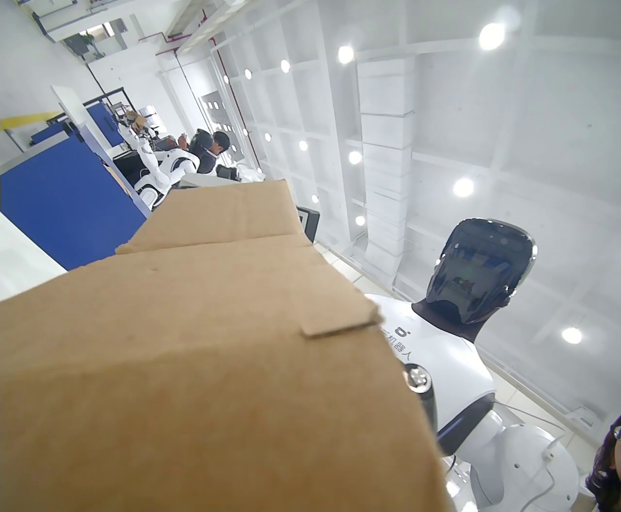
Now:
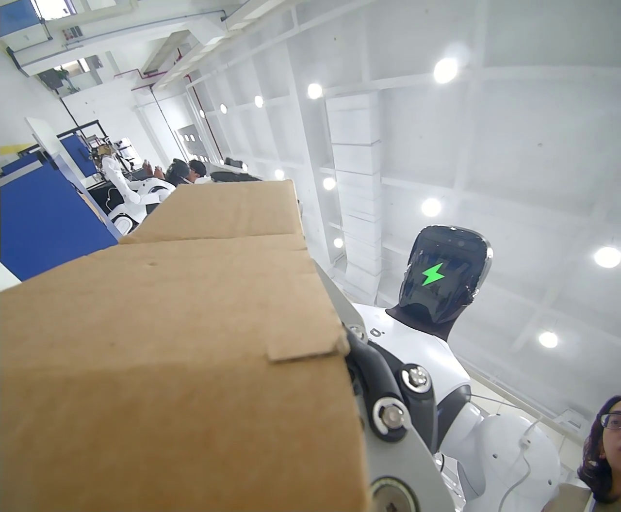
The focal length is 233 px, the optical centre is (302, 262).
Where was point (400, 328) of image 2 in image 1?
[426, 328]
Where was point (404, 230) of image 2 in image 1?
[432, 210]
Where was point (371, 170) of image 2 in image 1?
[401, 144]
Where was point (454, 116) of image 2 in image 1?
[499, 87]
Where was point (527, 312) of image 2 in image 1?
[553, 306]
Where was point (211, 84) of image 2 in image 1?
[236, 47]
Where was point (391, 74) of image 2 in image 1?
[432, 37]
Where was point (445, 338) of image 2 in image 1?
[473, 340]
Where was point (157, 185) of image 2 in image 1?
[181, 156]
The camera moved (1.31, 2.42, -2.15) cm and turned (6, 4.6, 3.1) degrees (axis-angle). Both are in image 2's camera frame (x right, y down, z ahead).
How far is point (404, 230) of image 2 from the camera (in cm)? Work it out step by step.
In image 1: (432, 210)
Lens distortion: small
Without the rotation = (432, 210) rotated by (-6, -4.6, -3.1) degrees = (404, 231)
Parallax in y = 231 − 230 = 1 px, too small to triangulate
Estimated depth ≈ 546.5 cm
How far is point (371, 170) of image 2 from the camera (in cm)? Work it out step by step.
In image 1: (401, 144)
Lens distortion: small
Without the rotation = (401, 144) rotated by (-6, -4.6, -3.1) degrees = (370, 172)
Parallax in y = 172 − 170 = 2 px, too small to triangulate
Estimated depth ≈ 489.9 cm
